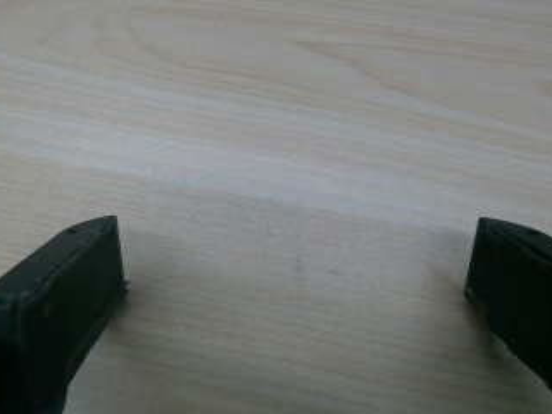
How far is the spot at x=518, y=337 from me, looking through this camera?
8.2 centimetres.

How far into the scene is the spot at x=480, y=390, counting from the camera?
4.9 centimetres.

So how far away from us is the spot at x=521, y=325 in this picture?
8.1 centimetres.

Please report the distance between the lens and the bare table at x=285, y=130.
8.2 centimetres.

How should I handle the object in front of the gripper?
No object there to handle.

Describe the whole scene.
Two dark gripper fingers reach in from the left and right edges over a pale surface with a wood-grain pattern. The surface has a few faint marks on it, and no objects are resting on it in view.

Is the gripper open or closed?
The gripper is open.

